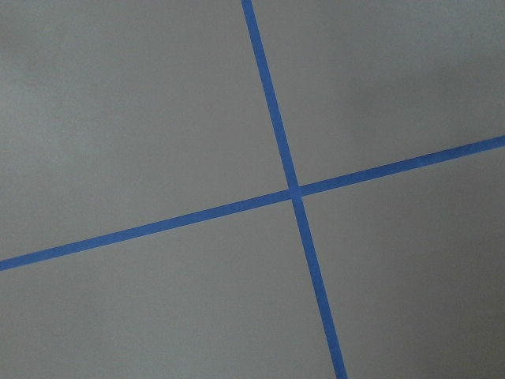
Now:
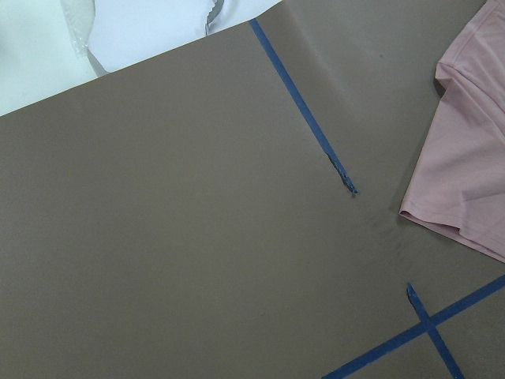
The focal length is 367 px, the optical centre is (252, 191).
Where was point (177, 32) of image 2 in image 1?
out of view
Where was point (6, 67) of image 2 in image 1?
out of view
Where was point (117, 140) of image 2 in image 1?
out of view
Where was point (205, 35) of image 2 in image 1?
out of view
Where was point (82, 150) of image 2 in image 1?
out of view
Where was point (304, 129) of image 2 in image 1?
out of view
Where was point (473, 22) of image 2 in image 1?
out of view
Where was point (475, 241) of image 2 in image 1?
out of view
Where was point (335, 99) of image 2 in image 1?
out of view
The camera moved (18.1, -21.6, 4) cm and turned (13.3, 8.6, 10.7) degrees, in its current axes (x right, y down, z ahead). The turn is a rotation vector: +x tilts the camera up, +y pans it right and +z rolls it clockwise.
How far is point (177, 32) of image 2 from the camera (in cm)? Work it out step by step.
Same point in image 1: out of view, so can't triangulate
Estimated depth ≈ 56.1 cm
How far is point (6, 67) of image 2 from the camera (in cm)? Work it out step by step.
Same point in image 1: out of view, so can't triangulate
Estimated depth ≈ 54.0 cm
